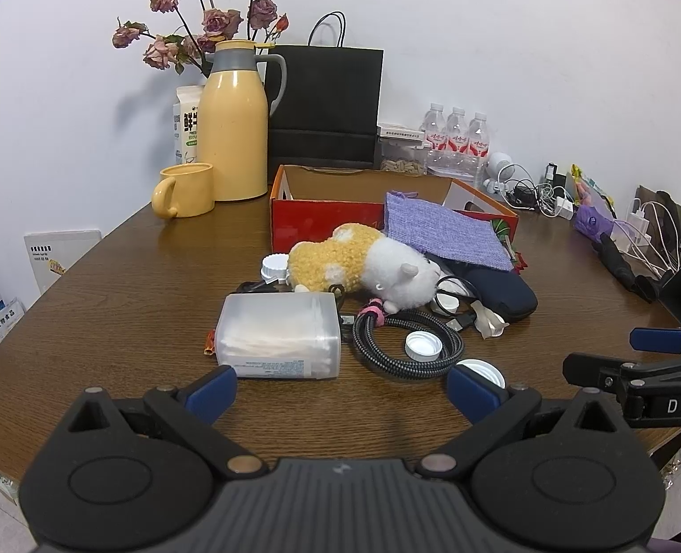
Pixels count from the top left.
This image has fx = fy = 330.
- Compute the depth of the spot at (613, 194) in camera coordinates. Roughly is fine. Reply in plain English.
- In this image, the depth of the spot at (613, 194) is roughly 86 cm.
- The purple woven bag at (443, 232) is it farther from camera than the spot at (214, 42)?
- nope
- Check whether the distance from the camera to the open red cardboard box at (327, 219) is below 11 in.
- nope
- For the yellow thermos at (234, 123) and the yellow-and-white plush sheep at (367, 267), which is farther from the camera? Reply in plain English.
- Depth comparison of the yellow thermos at (234, 123) and the yellow-and-white plush sheep at (367, 267): the farther is the yellow thermos.
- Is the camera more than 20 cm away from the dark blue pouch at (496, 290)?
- yep
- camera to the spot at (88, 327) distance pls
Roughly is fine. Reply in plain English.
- Seen from the camera, the spot at (88, 327) lies at a depth of 25 cm.
